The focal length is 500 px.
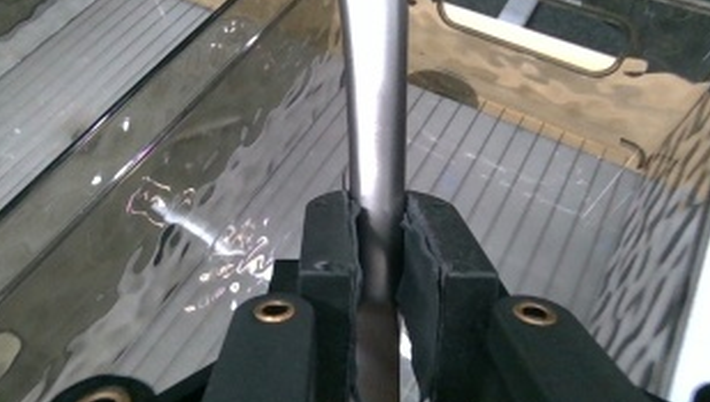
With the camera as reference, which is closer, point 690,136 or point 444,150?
point 690,136

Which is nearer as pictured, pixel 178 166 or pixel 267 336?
pixel 267 336

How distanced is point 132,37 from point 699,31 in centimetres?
27.7

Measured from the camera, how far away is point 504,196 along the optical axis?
23.0 cm

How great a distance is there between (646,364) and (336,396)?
9.6 cm

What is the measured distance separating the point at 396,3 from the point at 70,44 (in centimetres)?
27.3

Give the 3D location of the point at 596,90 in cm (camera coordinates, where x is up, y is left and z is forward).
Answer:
(5.0, -10.8, 22.9)

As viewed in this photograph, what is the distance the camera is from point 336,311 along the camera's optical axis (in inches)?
2.91

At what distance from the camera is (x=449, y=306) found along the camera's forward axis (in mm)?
74

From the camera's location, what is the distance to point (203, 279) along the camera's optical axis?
0.206m

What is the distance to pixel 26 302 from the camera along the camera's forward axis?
147 millimetres

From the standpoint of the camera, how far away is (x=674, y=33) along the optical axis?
7.65 inches

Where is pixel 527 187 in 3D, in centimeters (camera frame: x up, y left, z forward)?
(0.6, -7.8, 23.2)

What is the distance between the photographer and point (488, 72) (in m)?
0.251

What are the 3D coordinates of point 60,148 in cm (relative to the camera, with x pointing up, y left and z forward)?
(2.7, 14.9, 24.3)

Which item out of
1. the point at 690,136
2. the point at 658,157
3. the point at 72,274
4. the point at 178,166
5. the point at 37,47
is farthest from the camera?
the point at 37,47

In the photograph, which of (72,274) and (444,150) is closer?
(72,274)

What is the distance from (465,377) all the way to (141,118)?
0.138 metres

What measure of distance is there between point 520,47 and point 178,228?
17.2cm

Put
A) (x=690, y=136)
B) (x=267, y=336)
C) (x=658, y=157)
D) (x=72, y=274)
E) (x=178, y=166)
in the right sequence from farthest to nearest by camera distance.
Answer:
1. (x=658, y=157)
2. (x=690, y=136)
3. (x=178, y=166)
4. (x=72, y=274)
5. (x=267, y=336)

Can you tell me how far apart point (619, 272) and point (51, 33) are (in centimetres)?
32.4

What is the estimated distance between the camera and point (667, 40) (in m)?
0.198

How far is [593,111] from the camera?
23.7 centimetres
